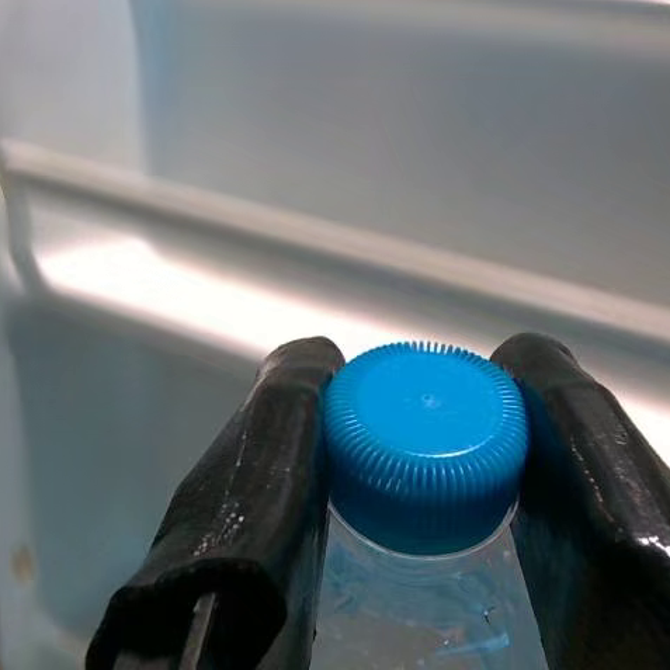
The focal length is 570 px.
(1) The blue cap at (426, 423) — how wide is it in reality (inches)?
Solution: 1.0in
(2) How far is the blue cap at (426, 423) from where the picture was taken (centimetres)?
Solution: 7.5cm from the camera.
